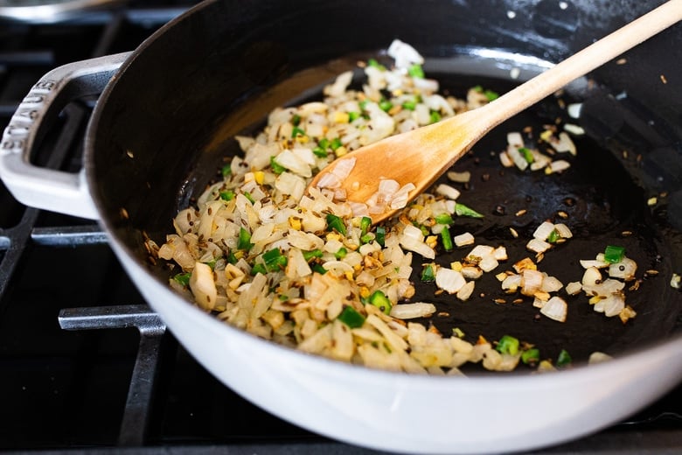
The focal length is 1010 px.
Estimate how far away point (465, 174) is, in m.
0.515
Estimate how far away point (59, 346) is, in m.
0.457
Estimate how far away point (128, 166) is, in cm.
47.0
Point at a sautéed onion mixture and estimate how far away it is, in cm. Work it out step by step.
Location: (361, 261)
Endpoints: (179, 212), (630, 278)
Span in pixels = sqrt((630 - 179)**2 + (278 - 212)**2) = 456 px
Actual span ~ 20.8 cm
Depth = focal length * actual span / span in pixels = 1010 * 20.8 / 456 = 46.1 cm
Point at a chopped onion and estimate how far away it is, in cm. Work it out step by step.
Location: (413, 311)
Endpoints: (391, 312), (434, 308)
Span in pixels = sqrt((434 - 391)**2 + (312 - 308)**2) = 43 px
Actual span ~ 1.9 cm
Depth = focal length * actual span / span in pixels = 1010 * 1.9 / 43 = 44.6 cm
